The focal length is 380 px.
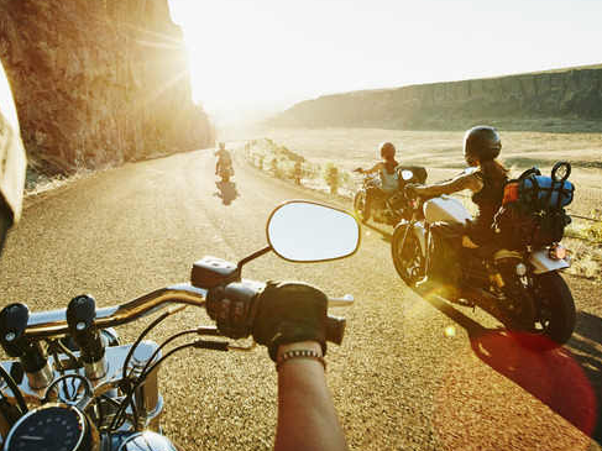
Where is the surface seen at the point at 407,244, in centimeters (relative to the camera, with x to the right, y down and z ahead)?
(147, 25, 519)

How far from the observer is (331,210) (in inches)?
77.4

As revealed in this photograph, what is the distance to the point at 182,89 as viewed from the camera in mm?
47340

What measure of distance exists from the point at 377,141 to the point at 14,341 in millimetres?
69867

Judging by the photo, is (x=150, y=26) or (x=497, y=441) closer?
(x=497, y=441)

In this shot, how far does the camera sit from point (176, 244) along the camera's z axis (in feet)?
22.9

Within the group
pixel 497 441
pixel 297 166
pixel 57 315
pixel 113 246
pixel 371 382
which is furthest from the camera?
pixel 297 166

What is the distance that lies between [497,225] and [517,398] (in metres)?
1.57

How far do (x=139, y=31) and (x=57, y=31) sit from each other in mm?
17510

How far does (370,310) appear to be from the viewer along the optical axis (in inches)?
172

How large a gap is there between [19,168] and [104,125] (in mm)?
27269

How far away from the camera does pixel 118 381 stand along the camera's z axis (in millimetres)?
1361

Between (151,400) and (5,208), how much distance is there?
96 centimetres

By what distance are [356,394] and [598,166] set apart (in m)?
36.6

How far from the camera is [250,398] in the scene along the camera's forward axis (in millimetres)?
2916

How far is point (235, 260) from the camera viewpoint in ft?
20.6

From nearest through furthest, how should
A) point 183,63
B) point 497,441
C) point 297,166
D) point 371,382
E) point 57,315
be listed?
point 57,315 → point 497,441 → point 371,382 → point 297,166 → point 183,63

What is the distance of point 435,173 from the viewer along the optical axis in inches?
1049

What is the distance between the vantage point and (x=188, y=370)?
10.7ft

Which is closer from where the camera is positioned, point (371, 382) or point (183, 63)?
point (371, 382)

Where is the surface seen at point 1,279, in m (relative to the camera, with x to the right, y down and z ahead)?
(-3.99, 0.72, 5.23)

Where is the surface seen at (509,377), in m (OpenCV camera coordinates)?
(1.74, 1.26, 3.15)

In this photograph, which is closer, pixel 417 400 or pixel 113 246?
pixel 417 400
